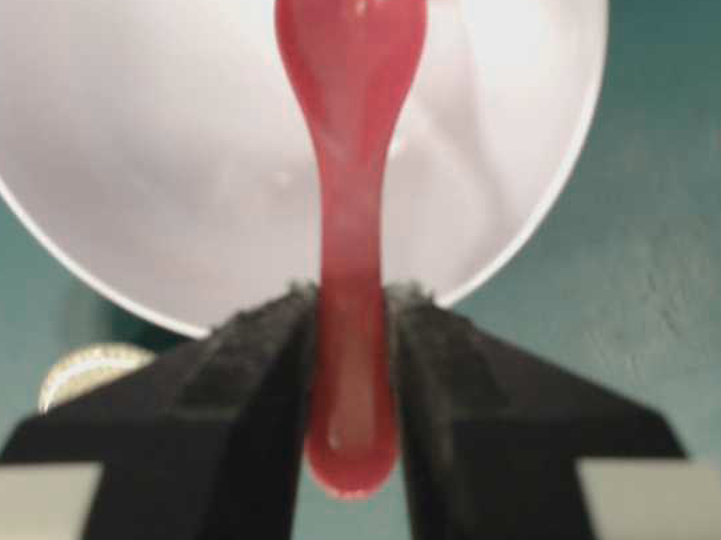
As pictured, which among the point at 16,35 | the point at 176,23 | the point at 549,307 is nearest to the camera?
the point at 16,35

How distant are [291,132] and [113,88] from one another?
53mm

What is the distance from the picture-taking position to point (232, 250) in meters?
0.246

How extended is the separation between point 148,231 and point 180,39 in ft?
0.191

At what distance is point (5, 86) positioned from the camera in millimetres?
220

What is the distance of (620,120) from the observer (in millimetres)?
259

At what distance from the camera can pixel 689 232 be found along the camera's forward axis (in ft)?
0.883

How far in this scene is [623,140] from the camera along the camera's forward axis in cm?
26.1

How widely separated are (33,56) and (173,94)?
1.64 inches

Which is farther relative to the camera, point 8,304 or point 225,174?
point 8,304

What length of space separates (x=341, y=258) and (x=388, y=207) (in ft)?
0.285

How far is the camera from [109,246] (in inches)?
9.15

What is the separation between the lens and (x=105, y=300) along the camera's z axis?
305mm

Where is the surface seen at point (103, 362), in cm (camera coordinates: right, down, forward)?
(-8.5, 3.0, 28.6)

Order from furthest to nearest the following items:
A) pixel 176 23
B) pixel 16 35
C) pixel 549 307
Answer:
1. pixel 549 307
2. pixel 176 23
3. pixel 16 35

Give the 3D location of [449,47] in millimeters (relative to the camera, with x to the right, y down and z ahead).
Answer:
(25, -62, 242)

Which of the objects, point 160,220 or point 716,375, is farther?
point 716,375

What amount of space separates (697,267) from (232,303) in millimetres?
147

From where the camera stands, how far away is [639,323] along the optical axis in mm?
283

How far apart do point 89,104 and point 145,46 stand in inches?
0.97

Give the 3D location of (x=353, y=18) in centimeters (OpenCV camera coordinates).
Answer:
(-0.1, -4.9, 17.0)

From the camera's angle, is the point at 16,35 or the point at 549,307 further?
the point at 549,307

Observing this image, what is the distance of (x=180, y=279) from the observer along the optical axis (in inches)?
9.33
